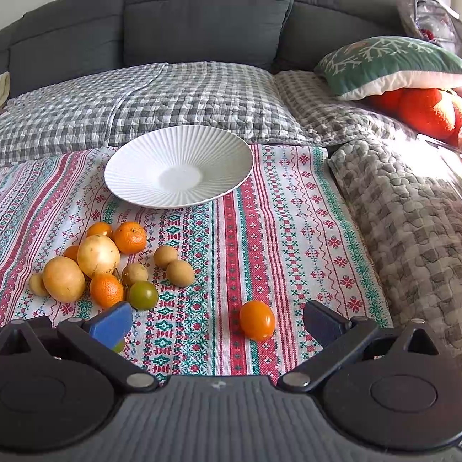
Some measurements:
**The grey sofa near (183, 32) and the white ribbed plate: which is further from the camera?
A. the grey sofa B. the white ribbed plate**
A

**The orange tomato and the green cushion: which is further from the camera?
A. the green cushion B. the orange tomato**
A

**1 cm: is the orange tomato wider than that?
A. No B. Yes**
B

